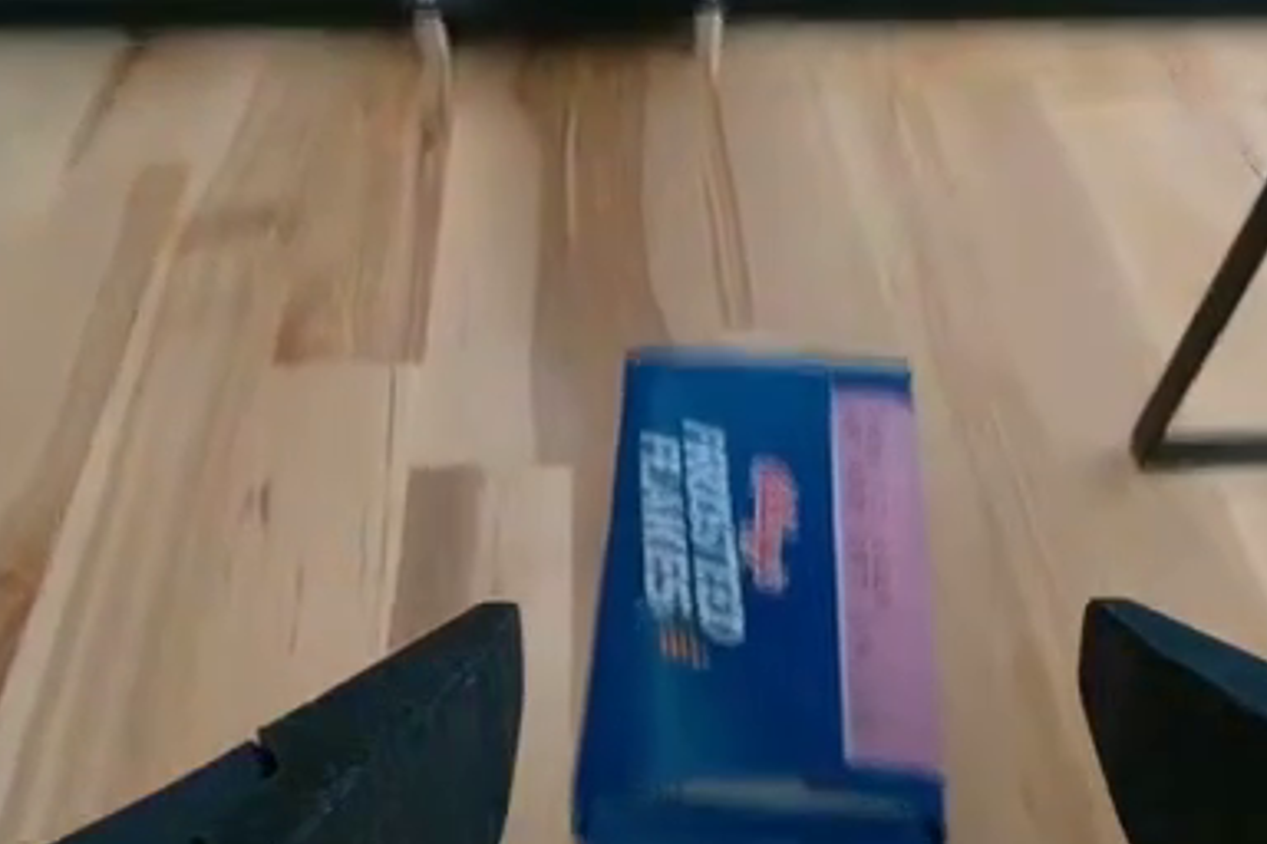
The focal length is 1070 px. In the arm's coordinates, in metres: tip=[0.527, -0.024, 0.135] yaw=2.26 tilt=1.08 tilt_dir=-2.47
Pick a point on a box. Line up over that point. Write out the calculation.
Box: at (760, 631)
Where the gripper would land: (805, 701)
Offset right in the image ≈ -0.004 m
Offset up in the image ≈ 0.009 m
Image right, in the arm's axes = (cos(yaw), sin(yaw)) = (cos(2.26), sin(2.26)) = (-0.636, 0.772)
Image up, in the arm's axes = (-sin(yaw), cos(yaw)) = (-0.772, -0.636)
Move = offset right × image right + offset up × image up = -0.004 × (-0.636, 0.772) + 0.009 × (-0.772, -0.636) = (-0.004, -0.009) m
Target = tip + move = (0.527, -0.024) + (-0.004, -0.009) = (0.523, -0.033) m
Length of the move = √((-0.004)² + (-0.009)²) = 0.010 m
Lined up to begin with (within 0.02 m)? 0.010 < 0.02, so yes
